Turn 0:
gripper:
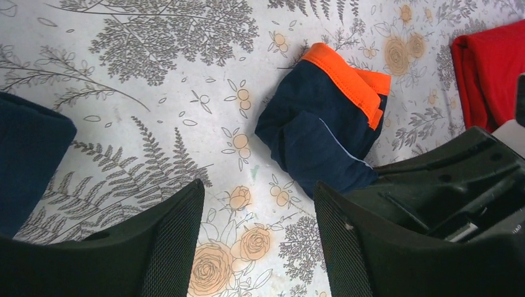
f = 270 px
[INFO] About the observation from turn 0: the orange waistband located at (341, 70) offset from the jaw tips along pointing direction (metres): 0.099
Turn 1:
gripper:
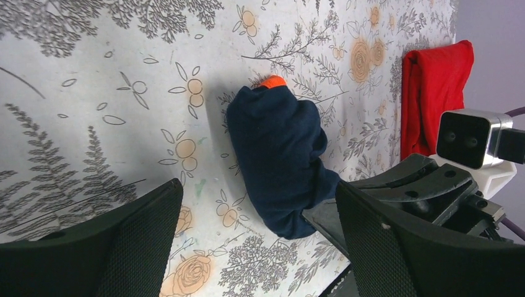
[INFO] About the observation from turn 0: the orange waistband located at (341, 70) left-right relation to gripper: right
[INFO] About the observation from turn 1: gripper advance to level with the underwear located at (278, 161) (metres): 0.016
